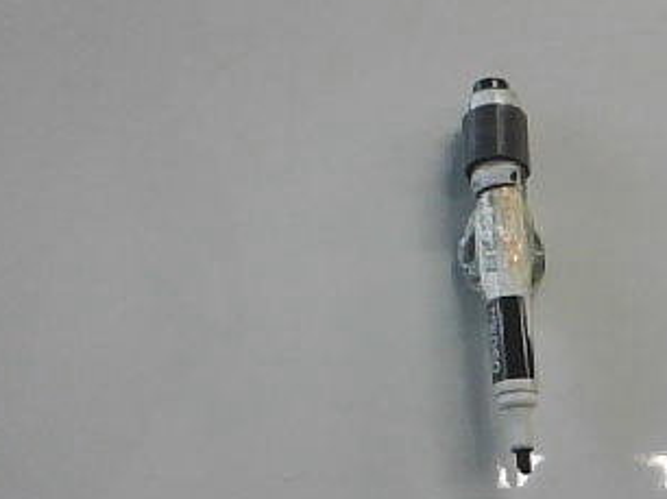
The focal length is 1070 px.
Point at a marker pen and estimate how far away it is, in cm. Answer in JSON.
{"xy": [506, 275], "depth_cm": 35.2}
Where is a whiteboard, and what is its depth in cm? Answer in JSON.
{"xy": [88, 240], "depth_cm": 38.0}
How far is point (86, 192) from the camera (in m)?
0.383
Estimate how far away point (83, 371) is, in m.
0.373
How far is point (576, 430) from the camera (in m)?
0.376
